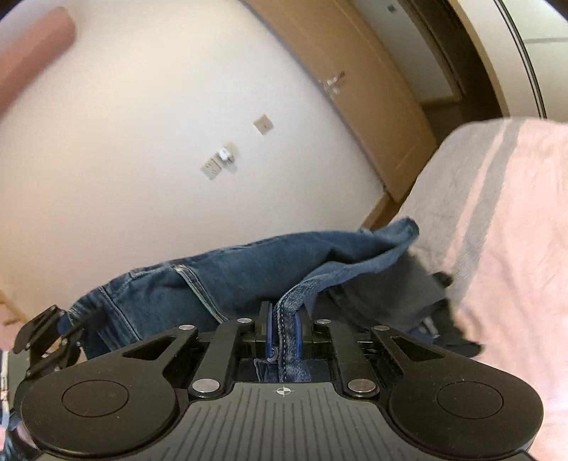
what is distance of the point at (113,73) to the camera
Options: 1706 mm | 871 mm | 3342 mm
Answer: 871 mm
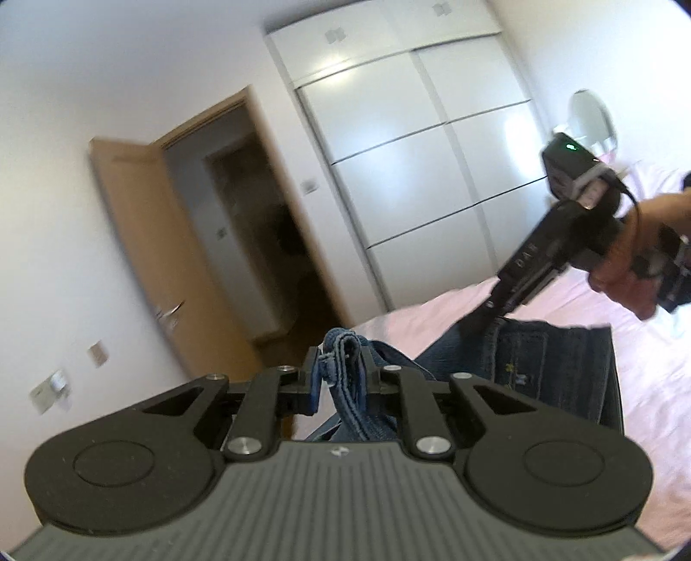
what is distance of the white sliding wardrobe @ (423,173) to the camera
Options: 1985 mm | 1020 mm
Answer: 1985 mm
